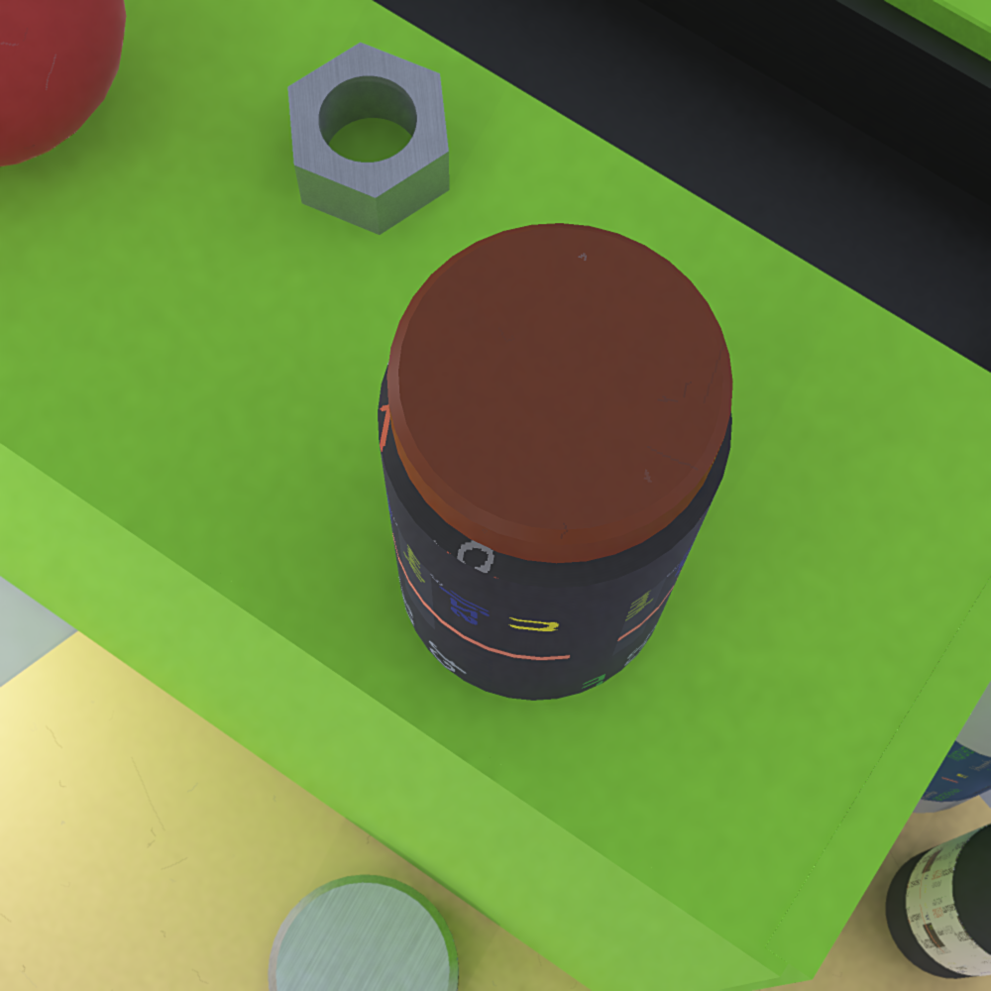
Looking at the picture, what's the actual width of the jar? Answer in a sentence.
The span of the jar from edge to edge is 6.1 cm.
Looking at the picture, what's the actual width of the nut? Answer in a sentence.
The span of the nut from edge to edge is 3.8 cm.
Can you tell how far the nut is from the camera? Answer in a sentence.
The nut appears at a camera distance of 43.4 cm.
Could you tell me how far apart the jar at (x=550, y=453) and the nut at (x=356, y=98) really are? Answer in a sentence.
The distance from the jar at (x=550, y=453) to the nut at (x=356, y=98) is 18.6 cm.
Where along the depth axis is the jar, counting from the camera? Answer in a sentence.
The jar has a depth from the camera of 28.1 cm.
